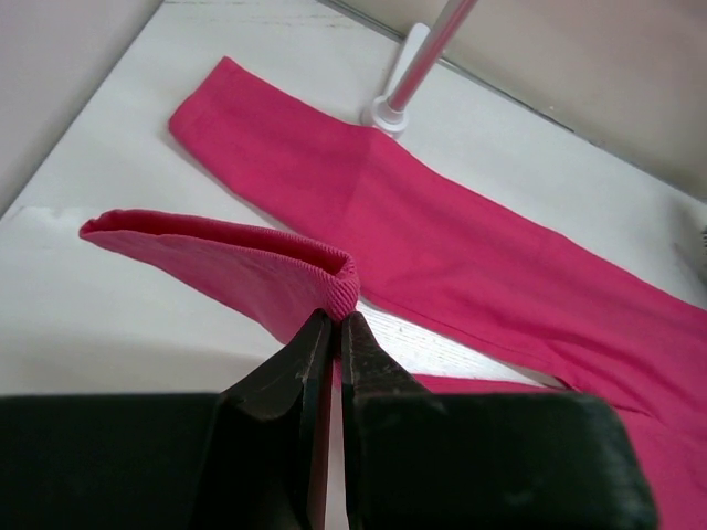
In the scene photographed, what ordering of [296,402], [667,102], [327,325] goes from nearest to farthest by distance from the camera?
1. [296,402]
2. [327,325]
3. [667,102]

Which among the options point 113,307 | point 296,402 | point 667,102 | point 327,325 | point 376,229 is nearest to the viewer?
point 296,402

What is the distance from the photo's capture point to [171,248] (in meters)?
0.178

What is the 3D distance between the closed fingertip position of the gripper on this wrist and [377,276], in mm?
353

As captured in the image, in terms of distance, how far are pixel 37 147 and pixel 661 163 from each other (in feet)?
2.988

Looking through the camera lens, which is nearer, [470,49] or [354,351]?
[354,351]

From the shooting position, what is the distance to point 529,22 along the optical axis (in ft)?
1.968

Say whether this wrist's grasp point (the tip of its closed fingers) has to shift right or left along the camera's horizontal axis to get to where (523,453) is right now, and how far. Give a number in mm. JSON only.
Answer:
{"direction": "right", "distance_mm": 18}

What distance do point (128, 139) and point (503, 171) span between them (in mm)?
490

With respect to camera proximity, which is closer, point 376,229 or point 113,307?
point 113,307

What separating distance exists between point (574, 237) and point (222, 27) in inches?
22.35

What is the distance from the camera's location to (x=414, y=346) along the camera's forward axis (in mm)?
495

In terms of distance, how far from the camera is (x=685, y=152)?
71.2 cm

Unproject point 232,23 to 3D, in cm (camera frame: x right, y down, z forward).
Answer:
(-16.5, -32.8, 56.8)

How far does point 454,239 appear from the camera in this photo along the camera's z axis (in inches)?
21.97

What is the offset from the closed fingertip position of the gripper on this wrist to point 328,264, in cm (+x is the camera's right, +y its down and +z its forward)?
(-0.4, -1.9, 0.0)

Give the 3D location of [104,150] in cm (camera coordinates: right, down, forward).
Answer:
(-27.2, -13.0, 46.1)

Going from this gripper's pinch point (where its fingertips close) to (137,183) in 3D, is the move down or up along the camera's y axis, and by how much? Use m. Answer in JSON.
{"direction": "up", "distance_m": 0.110}

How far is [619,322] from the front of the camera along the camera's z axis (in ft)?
1.942

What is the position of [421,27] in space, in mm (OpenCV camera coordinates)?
(96, -363, 637)

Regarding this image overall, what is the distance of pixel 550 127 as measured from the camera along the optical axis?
69.4cm

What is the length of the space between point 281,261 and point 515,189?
21.67 inches

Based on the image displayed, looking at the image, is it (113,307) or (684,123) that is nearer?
(113,307)

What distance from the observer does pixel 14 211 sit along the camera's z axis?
418mm

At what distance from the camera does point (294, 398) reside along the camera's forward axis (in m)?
0.074

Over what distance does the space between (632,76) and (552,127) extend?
122mm

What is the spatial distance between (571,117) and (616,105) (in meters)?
0.066
